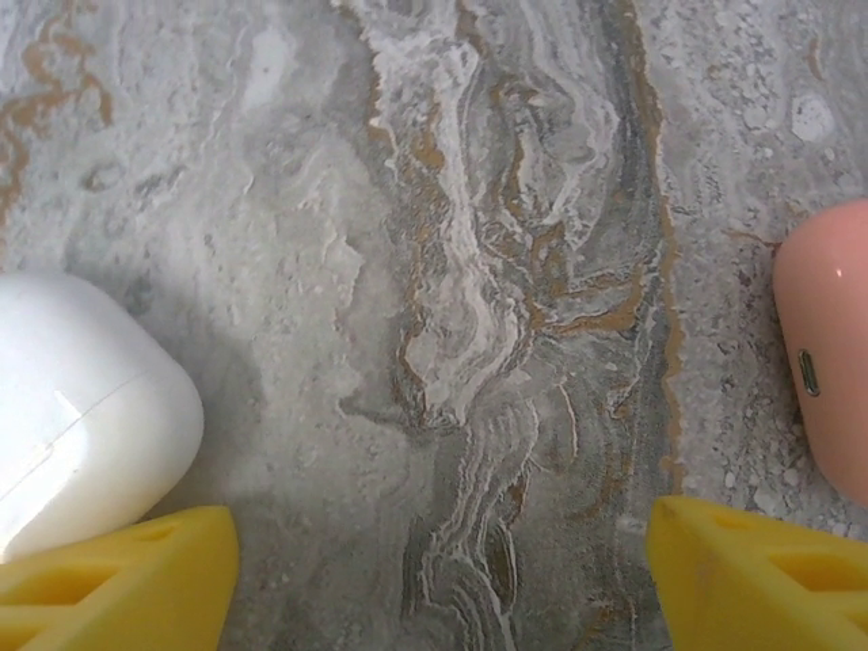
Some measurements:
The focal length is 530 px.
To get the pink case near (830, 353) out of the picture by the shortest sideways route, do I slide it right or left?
right
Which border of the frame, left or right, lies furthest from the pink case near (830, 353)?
left
